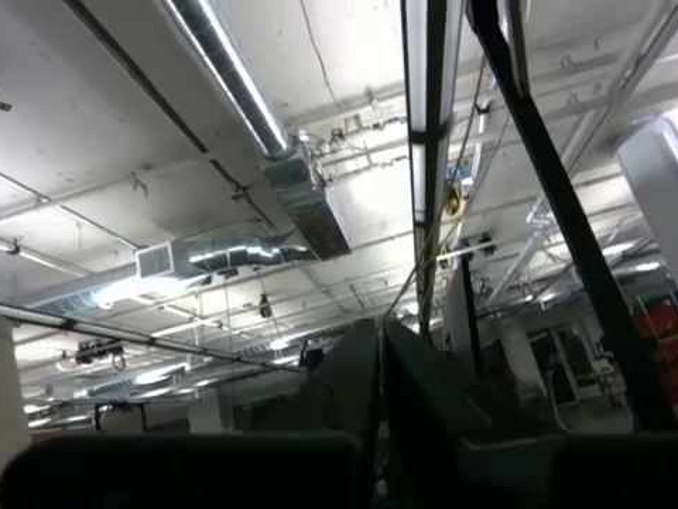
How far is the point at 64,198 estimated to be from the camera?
245.8 cm

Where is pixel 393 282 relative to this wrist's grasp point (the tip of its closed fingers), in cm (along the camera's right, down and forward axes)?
(52.5, 25.2, 441.5)

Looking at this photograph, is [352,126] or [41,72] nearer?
[41,72]

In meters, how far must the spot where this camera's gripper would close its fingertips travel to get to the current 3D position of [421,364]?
0.030

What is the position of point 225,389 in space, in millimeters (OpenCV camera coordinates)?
(-1142, 1354, 4569)

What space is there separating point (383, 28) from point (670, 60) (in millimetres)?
1696

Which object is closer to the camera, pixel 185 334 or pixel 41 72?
pixel 41 72

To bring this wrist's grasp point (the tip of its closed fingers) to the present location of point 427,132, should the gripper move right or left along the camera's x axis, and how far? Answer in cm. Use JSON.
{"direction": "right", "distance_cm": 33.8}

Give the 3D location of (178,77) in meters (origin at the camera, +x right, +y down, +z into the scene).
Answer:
(-0.659, -0.728, 1.875)

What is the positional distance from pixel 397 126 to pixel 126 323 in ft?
10.376

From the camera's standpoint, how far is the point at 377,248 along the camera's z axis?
12.363ft

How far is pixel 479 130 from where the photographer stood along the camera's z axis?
8.359 ft

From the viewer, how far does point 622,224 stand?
415.2cm

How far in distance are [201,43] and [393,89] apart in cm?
96.6

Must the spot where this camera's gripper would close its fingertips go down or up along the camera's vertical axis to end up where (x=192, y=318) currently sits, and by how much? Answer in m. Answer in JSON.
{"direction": "down", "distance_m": 0.592}

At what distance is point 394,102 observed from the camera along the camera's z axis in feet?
7.301

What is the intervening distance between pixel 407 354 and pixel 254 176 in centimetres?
258.8

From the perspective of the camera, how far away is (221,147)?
2.326m

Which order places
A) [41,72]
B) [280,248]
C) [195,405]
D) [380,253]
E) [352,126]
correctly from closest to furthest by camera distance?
[41,72], [352,126], [280,248], [380,253], [195,405]

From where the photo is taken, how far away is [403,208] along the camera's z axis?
3185 mm

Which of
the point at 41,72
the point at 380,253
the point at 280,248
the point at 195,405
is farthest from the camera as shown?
the point at 195,405

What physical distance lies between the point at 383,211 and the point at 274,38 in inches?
62.79

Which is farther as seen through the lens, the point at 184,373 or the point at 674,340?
the point at 184,373

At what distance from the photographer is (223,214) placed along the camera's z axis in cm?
288.5

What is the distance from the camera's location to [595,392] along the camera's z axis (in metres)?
4.009

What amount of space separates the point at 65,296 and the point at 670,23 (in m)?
3.897

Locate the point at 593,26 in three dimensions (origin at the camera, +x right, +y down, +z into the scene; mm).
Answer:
(1188, -1063, 2126)
